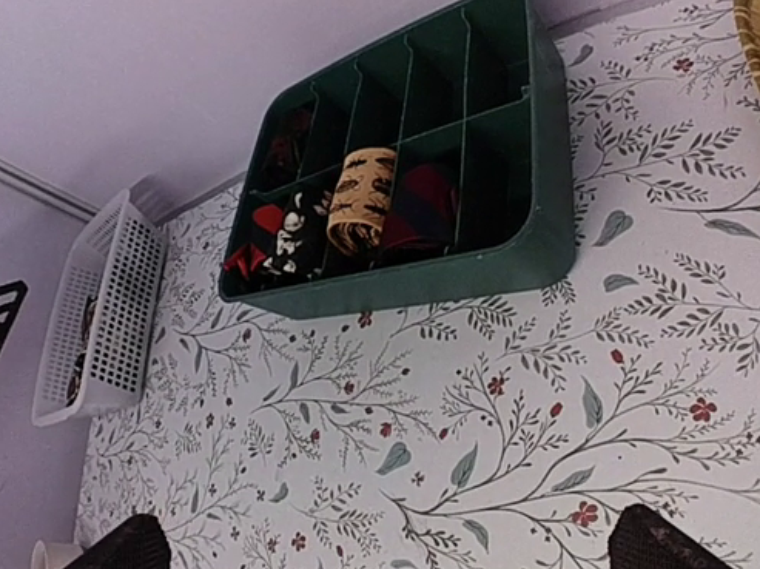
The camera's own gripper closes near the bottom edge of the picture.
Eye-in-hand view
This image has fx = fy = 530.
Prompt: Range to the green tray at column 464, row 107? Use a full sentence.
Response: From where the picture was taken, the green tray at column 464, row 107 is about 14.2 in away.

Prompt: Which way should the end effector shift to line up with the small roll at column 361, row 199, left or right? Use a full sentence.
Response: To reach the small roll at column 361, row 199, the hand has to go left.

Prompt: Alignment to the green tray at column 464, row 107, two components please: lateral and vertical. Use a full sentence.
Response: The sideways and vertical offset from the gripper's axis to the green tray at column 464, row 107 is 2.3 in right and 1.6 in up.

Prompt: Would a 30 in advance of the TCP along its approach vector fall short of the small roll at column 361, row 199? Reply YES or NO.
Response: NO

